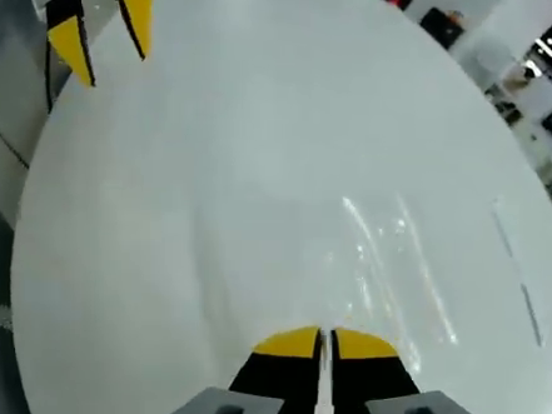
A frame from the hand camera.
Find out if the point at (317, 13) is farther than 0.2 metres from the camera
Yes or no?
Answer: Yes.
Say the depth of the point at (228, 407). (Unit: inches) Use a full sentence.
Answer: The point at (228, 407) appears at a camera distance of 2.0 inches.
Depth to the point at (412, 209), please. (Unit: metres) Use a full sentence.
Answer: The point at (412, 209) has a depth from the camera of 0.252 metres.
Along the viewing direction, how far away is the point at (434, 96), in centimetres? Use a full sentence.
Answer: From where the picture was taken, the point at (434, 96) is about 44.7 centimetres away.
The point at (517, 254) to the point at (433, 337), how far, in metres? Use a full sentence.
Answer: The distance separating the point at (517, 254) and the point at (433, 337) is roughly 0.277 metres.
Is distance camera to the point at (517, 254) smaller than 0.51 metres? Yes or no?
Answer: Yes.
